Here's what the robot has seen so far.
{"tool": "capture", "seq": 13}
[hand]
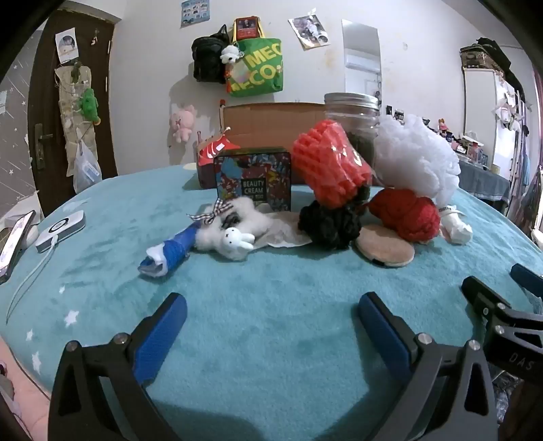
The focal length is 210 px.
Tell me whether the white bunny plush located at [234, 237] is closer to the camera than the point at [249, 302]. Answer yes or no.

No.

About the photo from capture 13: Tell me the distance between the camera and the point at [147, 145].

Around 1.221m.

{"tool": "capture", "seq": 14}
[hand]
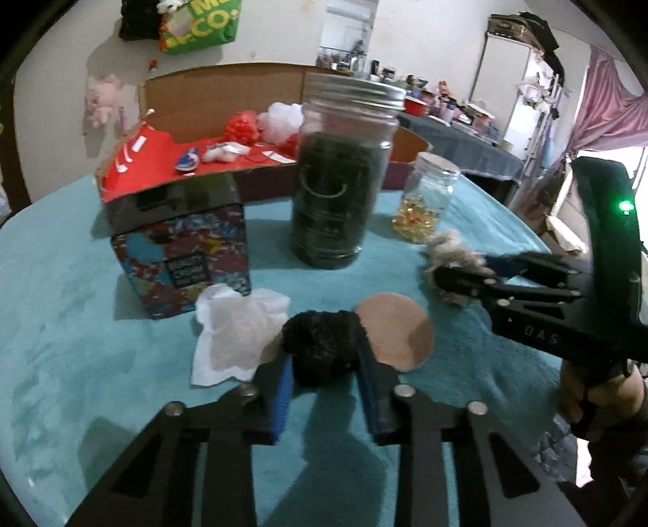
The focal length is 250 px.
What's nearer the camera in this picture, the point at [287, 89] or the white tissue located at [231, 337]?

The white tissue located at [231, 337].

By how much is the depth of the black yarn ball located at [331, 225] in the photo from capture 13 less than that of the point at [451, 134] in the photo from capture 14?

0.647m.

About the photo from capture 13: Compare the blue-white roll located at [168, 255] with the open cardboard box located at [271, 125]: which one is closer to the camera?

The blue-white roll.

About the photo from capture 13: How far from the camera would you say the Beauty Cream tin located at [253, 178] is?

Around 0.179m.

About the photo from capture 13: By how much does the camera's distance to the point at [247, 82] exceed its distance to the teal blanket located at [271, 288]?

Around 0.801m.

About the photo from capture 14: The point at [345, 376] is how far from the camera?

Around 0.125m.

